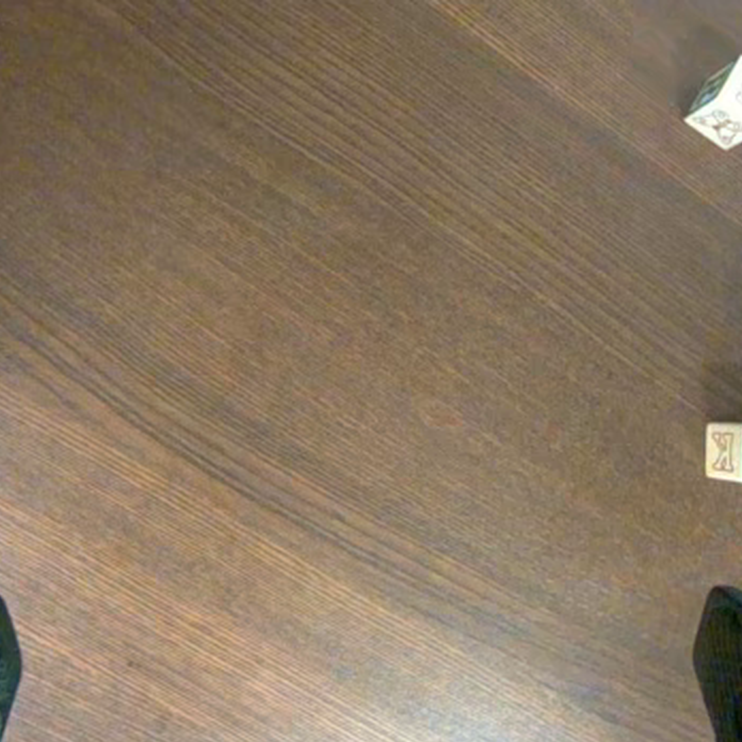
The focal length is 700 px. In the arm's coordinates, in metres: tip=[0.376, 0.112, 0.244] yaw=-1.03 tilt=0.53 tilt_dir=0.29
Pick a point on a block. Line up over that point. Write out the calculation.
Block: pixel (732, 109)
Going straight down, the gripper lands at: (284, 481)
Offset right in the image ~ 0.227 m
Offset up in the image ~ 0.195 m
Image right, in the arm's axes = (cos(yaw), sin(yaw)) = (cos(-1.03), sin(-1.03)) = (0.515, -0.857)
Image up, in the arm's axes = (-sin(yaw), cos(yaw)) = (0.857, 0.515)
Move = offset right * image right + offset up * image up = 0.227 * (0.515, -0.857) + 0.195 * (0.857, 0.515) = (0.284, -0.094) m
Target = tip + move = (0.376, 0.112) + (0.284, -0.094) = (0.660, 0.018) m
Distance to move = sqrt(0.284**2 + (-0.094)**2) = 0.299 m
Lined up already (within 0.02 m)? 0.299 >= 0.02, so no
